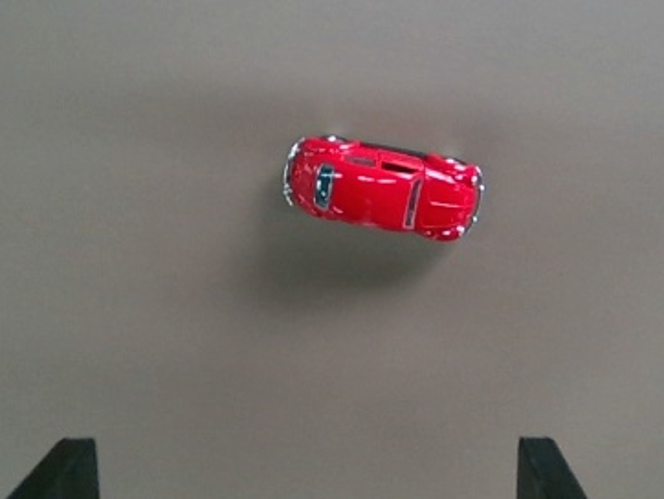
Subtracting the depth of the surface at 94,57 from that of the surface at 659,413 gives 6.1 cm.
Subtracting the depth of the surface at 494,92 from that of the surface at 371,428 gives 8.1 cm.
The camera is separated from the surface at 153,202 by 42.6 cm.
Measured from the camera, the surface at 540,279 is 42.9 cm away.
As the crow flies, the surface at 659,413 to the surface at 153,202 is 34.4 cm.
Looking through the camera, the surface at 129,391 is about 47.2 cm away.
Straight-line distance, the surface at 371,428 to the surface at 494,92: 22.8 cm.
